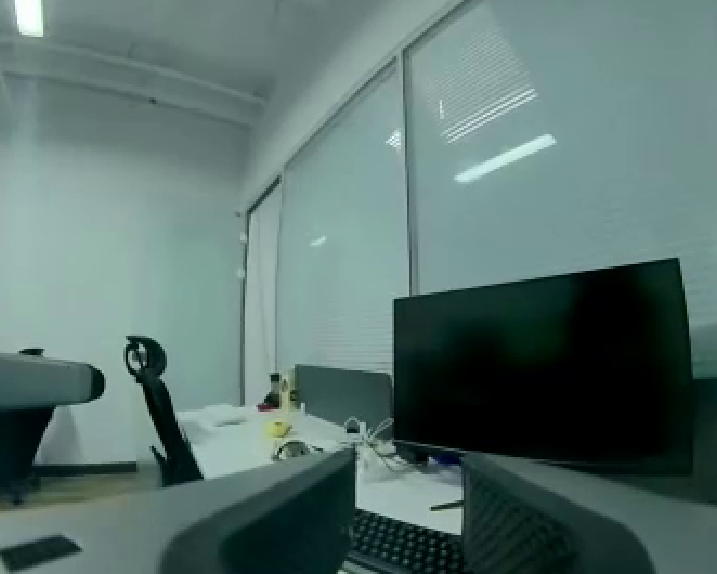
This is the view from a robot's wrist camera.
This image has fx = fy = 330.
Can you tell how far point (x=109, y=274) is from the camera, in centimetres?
247.9 centimetres
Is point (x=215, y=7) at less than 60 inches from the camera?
no
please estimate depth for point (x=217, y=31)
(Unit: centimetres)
243.9 centimetres
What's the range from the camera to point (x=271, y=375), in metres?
1.814 metres
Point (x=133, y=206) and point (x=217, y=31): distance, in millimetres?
1740 millimetres
